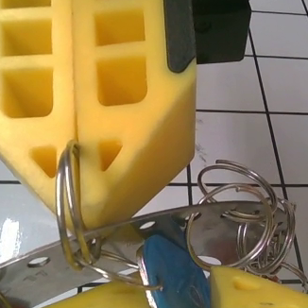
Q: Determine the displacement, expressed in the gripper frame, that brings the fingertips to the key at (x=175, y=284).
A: Move 3 millimeters left, 5 millimeters up and 3 millimeters back.
